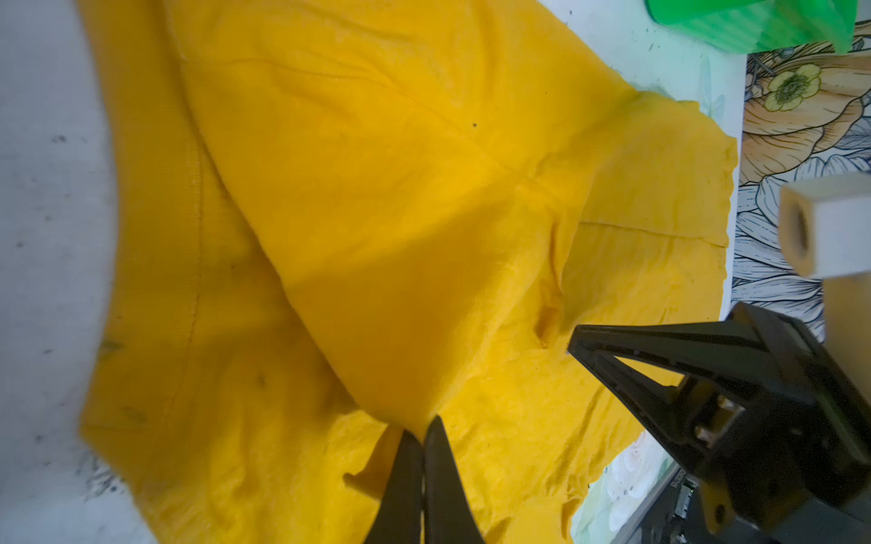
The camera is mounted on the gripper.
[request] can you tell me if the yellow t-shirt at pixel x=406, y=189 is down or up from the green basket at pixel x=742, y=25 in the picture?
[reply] down
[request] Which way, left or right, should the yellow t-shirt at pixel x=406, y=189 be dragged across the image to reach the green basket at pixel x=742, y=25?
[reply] right
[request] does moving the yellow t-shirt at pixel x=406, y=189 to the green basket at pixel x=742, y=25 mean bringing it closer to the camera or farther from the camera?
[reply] farther
